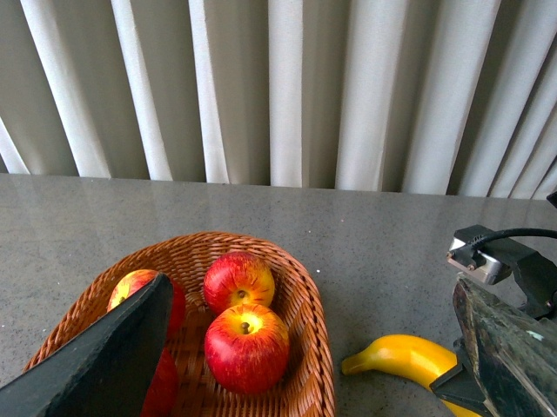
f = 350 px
fingertips to the apple located at (246, 339) along approach axis = 0.109 m
the table banana located at (409, 356) along-axis distance ahead of gripper = 0.138 m
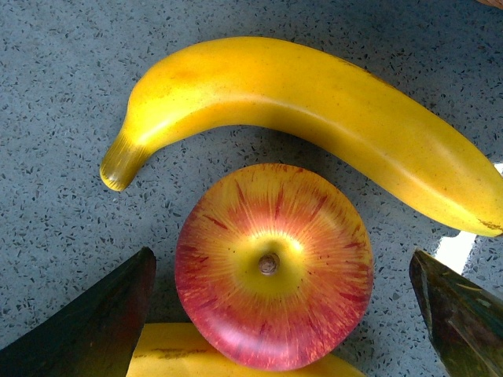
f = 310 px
fingertips to the table banana located at (292, 88) along approach axis = 0.066 m
